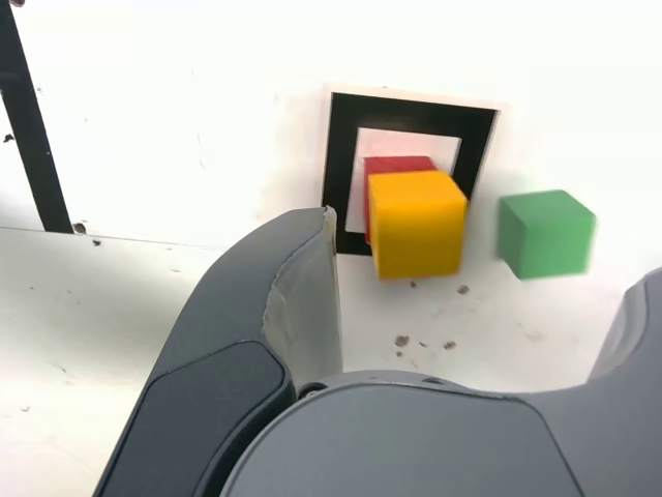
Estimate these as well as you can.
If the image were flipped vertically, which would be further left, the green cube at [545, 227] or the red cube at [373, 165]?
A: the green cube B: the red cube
B
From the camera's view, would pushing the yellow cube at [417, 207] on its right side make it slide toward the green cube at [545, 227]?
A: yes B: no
B
